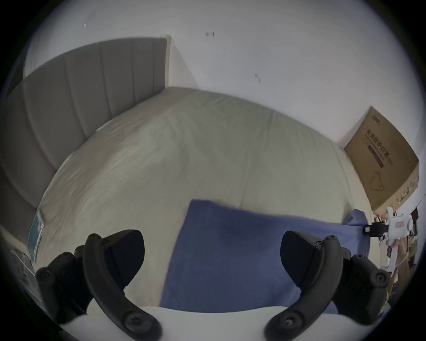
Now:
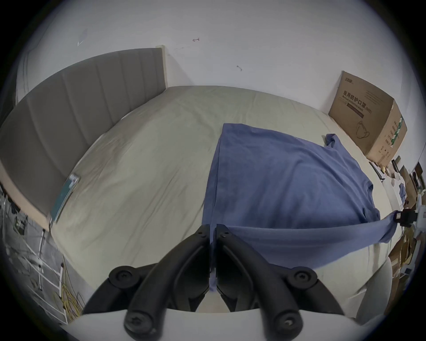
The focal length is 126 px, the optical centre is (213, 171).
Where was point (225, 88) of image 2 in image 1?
[235, 100]
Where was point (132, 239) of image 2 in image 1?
out of view
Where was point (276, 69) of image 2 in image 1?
[301, 88]
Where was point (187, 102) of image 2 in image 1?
[180, 118]
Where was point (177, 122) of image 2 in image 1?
[153, 163]
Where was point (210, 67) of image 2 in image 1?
[222, 70]
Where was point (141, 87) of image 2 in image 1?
[129, 87]
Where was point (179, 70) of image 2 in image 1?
[184, 68]
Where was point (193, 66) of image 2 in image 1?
[201, 65]
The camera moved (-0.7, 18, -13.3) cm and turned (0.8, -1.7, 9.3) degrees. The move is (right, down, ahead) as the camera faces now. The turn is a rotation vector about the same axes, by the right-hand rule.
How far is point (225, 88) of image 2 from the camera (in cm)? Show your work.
Same point in image 1: (235, 100)
Lens distortion: too large to triangulate
Depth by eye ≈ 77.7 cm
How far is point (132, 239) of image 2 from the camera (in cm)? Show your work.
Same point in image 1: out of view, so can't triangulate
Depth by eye ≈ 16.4 cm
